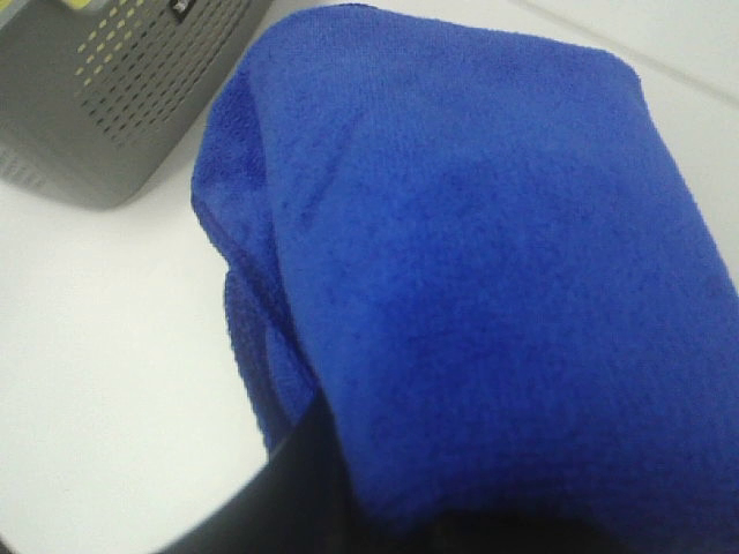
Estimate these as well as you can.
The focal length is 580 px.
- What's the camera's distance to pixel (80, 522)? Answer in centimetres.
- 38.5 centimetres
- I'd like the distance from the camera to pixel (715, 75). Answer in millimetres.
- 452 millimetres
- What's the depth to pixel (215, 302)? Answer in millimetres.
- 433 millimetres
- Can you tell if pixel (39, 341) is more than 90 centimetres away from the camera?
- no
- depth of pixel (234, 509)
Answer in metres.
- 0.070 metres
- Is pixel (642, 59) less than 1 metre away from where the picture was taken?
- yes
